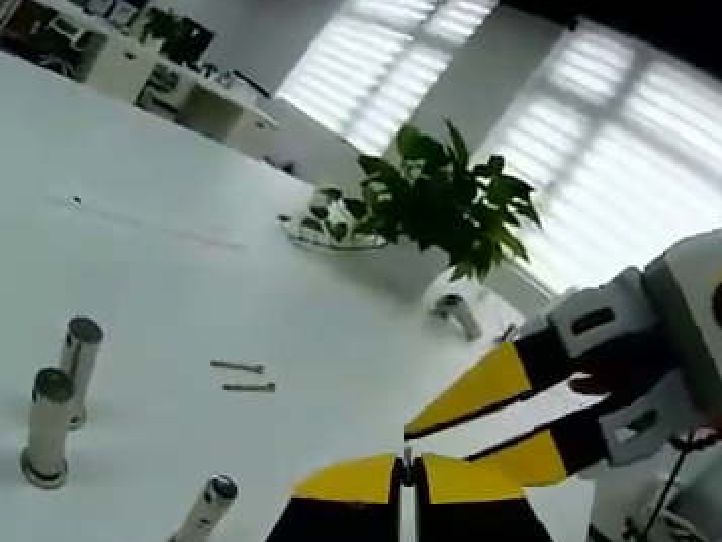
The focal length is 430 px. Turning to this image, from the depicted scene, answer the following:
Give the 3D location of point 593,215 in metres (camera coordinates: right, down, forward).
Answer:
(1.348, -0.327, 2.214)

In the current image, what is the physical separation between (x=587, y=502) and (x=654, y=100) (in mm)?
2591

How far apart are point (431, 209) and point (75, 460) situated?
754 millimetres

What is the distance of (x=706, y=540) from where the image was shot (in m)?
1.12

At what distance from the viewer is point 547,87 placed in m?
2.50

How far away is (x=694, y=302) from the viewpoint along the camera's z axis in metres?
0.13

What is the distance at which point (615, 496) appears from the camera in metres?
1.78

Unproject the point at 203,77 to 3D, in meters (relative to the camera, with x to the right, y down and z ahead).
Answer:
(-1.283, -1.519, 2.993)

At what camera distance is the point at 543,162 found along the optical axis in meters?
2.45

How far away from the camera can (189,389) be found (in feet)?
0.93

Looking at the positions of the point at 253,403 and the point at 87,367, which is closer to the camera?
the point at 87,367

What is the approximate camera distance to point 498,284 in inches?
98.22

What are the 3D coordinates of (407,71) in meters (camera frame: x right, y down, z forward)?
(0.362, -1.660, 3.275)

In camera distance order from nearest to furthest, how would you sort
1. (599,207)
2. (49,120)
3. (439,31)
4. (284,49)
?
(49,120) → (599,207) → (439,31) → (284,49)

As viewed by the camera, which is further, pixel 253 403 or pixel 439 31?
pixel 439 31

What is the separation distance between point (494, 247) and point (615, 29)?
8.382 ft

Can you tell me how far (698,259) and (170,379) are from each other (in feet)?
1.05

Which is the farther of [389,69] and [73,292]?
[389,69]

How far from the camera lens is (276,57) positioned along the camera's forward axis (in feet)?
14.22

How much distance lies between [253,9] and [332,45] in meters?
1.84

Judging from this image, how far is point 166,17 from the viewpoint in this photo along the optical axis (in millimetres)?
2595

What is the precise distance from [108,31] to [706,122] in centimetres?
387.6

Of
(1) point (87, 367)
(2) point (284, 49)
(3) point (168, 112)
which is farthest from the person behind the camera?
(2) point (284, 49)
